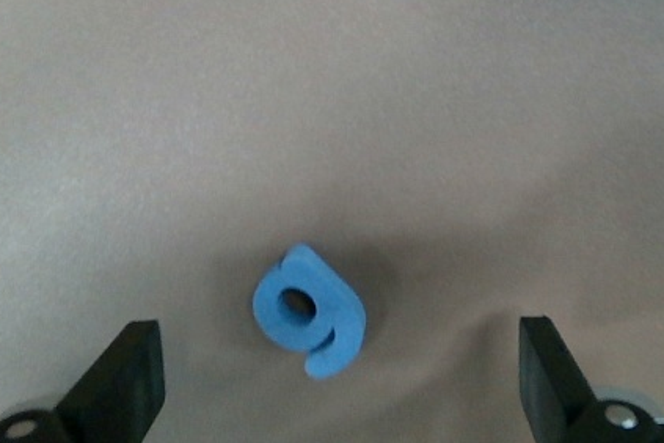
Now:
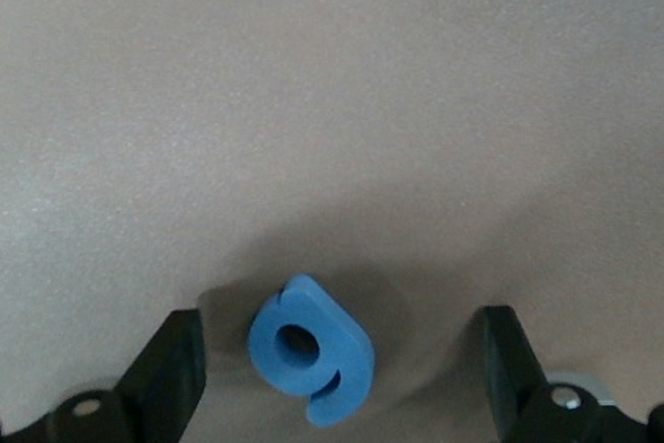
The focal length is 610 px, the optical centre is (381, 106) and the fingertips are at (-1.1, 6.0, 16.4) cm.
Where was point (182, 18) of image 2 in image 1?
[193, 15]
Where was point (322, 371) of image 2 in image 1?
[319, 329]
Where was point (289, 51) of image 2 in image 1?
[289, 44]
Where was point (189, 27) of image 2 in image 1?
[199, 24]
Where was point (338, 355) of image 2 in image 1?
[332, 314]
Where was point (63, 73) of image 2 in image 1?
[86, 64]
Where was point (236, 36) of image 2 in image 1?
[241, 33]
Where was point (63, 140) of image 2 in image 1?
[87, 125]
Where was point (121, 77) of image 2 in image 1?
[139, 69]
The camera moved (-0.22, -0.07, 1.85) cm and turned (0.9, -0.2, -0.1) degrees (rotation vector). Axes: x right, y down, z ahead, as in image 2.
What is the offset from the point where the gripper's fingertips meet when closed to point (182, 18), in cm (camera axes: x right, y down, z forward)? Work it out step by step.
Same point in image 1: (193, 15)
Lens distortion: small
Corrected for the turn = (193, 15) rotated by (-0.9, 0.2, 0.1) degrees = (196, 25)
Shift in x = 196 - 182 = 14 px
Pixels from centre = 196 - 381 = -185 px
Depth = (focal length * move right - pixels from centre * move ahead) / shift = (610 * (-0.22) - (-185) * 1.85) / 14 = (-134.2 - (-342.25)) / 14 = 208.05 / 14 = 14.9 cm
Right of the camera = (x - centre x) * depth / focal length = (182 - 381) * 14.9 / 610 = -4.9 cm
Down from the camera = (y - centre y) * depth / focal length = (18 - 106) * 14.9 / 610 = -2.1 cm
From the fingertips = (right, down, depth) - fingertips = (-4.9, -2.1, 14.9) - (-1.1, 6.0, 16.4) = (-3.8, -8.1, -1.5) cm
Between the fingers? no
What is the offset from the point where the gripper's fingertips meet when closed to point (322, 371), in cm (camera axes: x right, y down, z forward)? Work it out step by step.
Same point in image 1: (319, 329)
Lens distortion: small
Corrected for the turn = (319, 329) rotated by (-0.9, 0.2, 0.1) degrees = (320, 340)
Shift in y = 340 - 371 = -31 px
Pixels from centre = 340 - 106 = 234 px
Depth = (focal length * move down - pixels from centre * move ahead) / shift = (610 * (-0.07) - 234 * 1.85) / (-31) = (-42.7 - 432.9) / (-31) = -475.6 / (-31) = 15.3 cm
Right of the camera = (x - centre x) * depth / focal length = (322 - 381) * 15.3 / 610 = -1.5 cm
Down from the camera = (y - centre y) * depth / focal length = (371 - 106) * 15.3 / 610 = 6.6 cm
From the fingertips = (right, down, depth) - fingertips = (-1.5, 6.6, 15.3) - (-1.1, 6.0, 16.4) = (-0.4, 0.6, -1.1) cm
Between the fingers? yes
